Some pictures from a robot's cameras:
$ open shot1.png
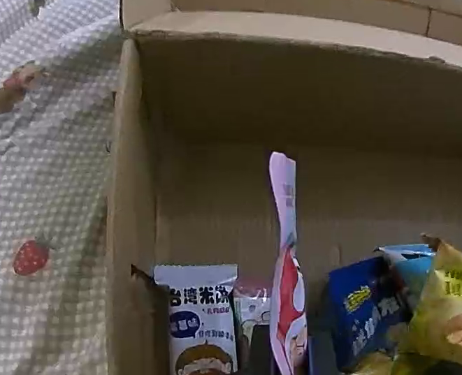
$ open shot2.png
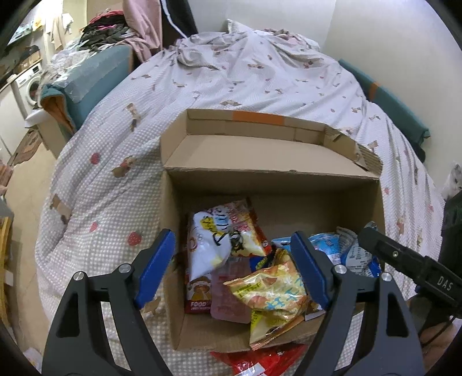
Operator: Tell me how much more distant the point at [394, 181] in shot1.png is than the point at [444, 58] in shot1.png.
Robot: Approximately 9.1 cm.
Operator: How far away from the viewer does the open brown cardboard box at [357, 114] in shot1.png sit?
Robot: Approximately 21.1 cm.
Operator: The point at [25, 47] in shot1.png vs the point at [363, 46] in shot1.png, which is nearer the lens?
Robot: The point at [363, 46] in shot1.png.
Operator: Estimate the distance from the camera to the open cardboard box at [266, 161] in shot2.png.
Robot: Approximately 18.8 cm.
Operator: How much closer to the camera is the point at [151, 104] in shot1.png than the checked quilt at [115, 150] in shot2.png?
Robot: 10.6 cm.
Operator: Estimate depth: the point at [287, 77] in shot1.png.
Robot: Approximately 18.0 cm.
